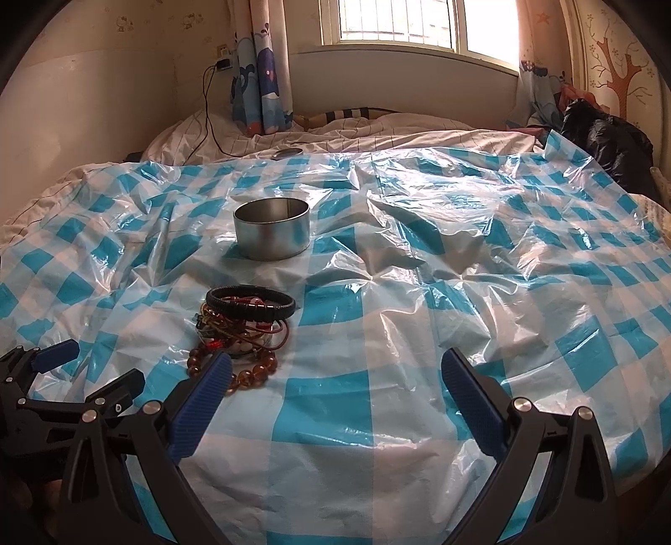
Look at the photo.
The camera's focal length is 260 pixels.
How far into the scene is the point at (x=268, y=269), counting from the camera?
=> It's 10.7 inches away.
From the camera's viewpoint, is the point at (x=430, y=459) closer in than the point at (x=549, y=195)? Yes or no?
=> yes
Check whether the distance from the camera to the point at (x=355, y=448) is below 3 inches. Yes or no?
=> no
